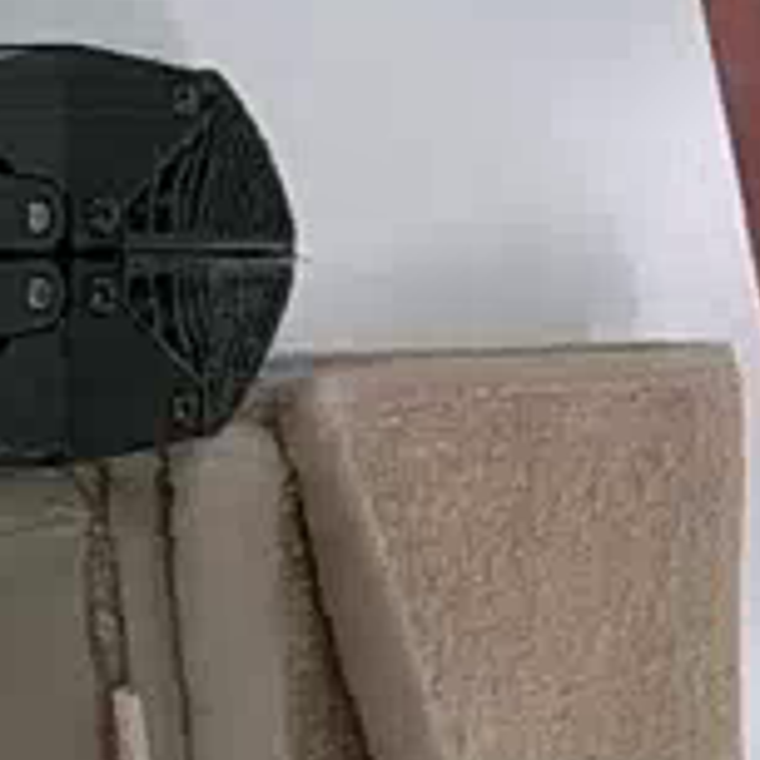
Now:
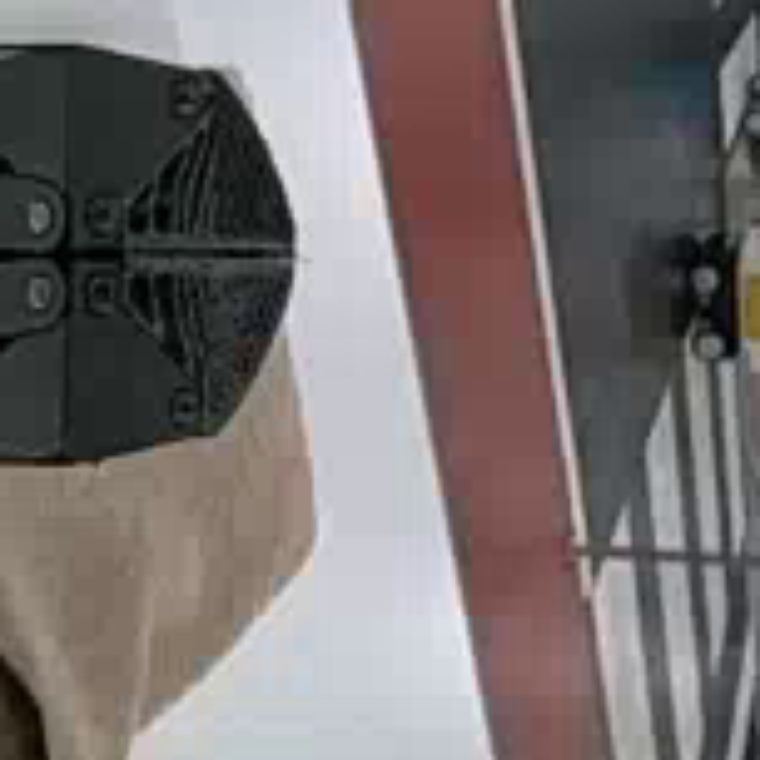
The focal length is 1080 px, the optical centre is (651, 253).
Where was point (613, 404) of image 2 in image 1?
out of view
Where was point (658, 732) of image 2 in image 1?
out of view
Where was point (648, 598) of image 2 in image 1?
out of view
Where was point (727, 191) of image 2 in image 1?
out of view
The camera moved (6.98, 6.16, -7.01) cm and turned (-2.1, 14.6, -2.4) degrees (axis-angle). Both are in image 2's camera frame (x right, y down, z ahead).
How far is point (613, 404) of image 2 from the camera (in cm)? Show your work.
Match in image 1: out of view, so can't triangulate
Depth ≈ 433.4 cm
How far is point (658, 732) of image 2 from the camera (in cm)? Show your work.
Match in image 1: out of view, so can't triangulate
Depth ≈ 515.2 cm
